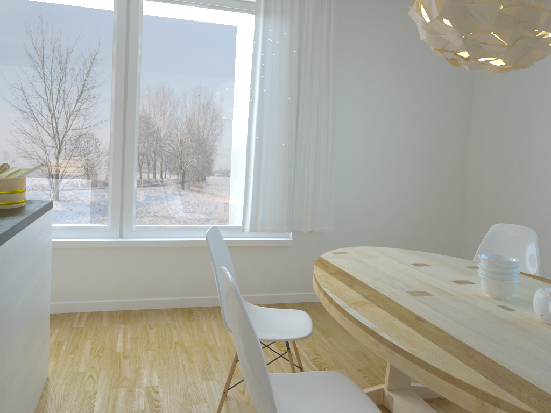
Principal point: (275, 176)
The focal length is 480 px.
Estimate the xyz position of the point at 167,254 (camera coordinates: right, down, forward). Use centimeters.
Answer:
(-85, 61, 372)

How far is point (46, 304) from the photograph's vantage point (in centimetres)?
242

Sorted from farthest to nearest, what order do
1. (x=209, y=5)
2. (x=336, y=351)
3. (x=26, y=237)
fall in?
(x=209, y=5)
(x=336, y=351)
(x=26, y=237)

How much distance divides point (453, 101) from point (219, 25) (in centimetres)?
220

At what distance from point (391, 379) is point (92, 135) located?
267 centimetres

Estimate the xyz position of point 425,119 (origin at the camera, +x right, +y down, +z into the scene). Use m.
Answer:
(1.35, -0.51, 4.29)

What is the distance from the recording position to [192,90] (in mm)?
3785

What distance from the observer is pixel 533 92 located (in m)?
3.74

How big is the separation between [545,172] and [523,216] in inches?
15.9

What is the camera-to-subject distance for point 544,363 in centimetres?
128

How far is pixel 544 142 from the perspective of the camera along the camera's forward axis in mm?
3618

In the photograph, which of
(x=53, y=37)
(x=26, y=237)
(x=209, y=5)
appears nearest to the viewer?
(x=26, y=237)

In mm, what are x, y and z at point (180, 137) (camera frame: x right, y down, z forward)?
(-754, -310, 3780)

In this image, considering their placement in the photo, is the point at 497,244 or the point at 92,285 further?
the point at 92,285

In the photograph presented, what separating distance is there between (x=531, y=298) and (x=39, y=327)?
7.16ft

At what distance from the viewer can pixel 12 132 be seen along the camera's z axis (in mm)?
3446

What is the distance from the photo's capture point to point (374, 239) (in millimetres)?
4215

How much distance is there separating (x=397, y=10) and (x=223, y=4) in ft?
5.00

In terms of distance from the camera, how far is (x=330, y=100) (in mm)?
3937

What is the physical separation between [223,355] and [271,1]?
8.68 ft

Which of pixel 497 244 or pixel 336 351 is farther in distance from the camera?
pixel 336 351

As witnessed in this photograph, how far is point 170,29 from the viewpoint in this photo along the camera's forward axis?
3711 mm

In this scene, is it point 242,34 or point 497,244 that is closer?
point 497,244
